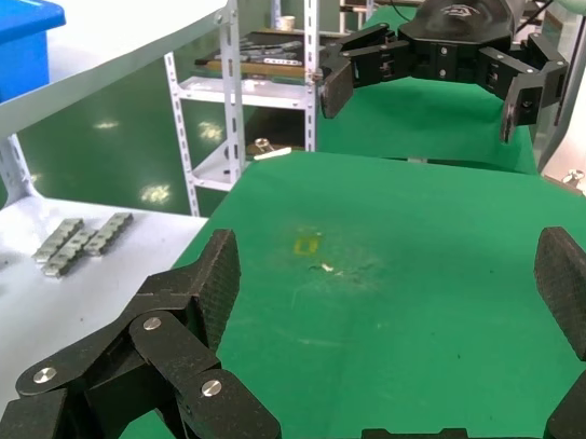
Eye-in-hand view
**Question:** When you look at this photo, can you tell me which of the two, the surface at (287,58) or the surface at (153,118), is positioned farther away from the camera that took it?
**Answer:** The surface at (153,118).

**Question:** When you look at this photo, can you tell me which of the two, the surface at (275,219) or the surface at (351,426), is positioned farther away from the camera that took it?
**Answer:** The surface at (275,219).

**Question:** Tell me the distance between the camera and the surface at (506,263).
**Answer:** Roughly 61.1 cm.

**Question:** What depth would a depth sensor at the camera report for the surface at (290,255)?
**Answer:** Roughly 63.8 cm.

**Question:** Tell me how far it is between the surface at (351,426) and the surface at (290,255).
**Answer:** Roughly 25.7 cm.

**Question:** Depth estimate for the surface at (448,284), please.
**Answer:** Roughly 58.4 cm.

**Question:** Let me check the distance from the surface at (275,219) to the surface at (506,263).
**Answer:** Roughly 33.5 cm.

